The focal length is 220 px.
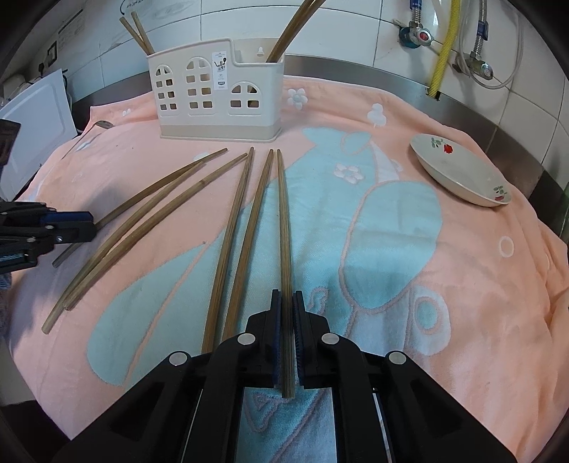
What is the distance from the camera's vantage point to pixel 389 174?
9.16 inches

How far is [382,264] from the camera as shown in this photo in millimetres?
146

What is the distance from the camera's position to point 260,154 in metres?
0.239

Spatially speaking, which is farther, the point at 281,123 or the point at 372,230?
the point at 281,123

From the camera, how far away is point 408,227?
0.173 metres

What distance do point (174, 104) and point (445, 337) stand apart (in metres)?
0.385

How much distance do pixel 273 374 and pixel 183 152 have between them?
27.1cm

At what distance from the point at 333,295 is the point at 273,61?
0.245 m

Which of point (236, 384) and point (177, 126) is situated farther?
point (177, 126)

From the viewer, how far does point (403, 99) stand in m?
0.285

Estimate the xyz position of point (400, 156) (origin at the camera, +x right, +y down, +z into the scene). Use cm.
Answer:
(17.2, -12.7, 27.2)

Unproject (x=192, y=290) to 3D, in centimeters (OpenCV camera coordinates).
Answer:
(-5.8, 3.0, 12.9)

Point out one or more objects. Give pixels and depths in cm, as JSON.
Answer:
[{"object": "cream holder", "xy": [221, 103], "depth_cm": 22.4}]

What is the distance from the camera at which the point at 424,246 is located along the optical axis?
15.7 centimetres

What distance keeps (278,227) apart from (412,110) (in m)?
0.338

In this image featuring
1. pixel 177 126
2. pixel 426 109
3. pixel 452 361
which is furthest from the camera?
pixel 426 109

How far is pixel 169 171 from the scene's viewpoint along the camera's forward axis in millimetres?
216

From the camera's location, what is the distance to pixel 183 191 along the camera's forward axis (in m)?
0.192
